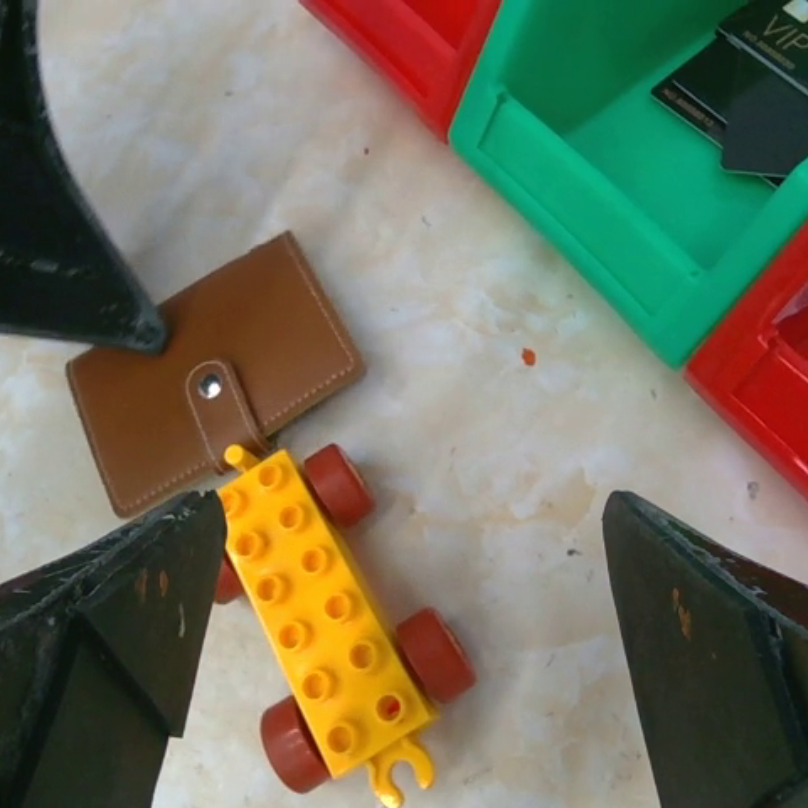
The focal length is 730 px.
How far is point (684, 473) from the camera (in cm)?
23.7
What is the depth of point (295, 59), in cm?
34.2
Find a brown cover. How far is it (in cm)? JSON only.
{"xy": [260, 344], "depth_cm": 26.9}
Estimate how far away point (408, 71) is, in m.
0.280
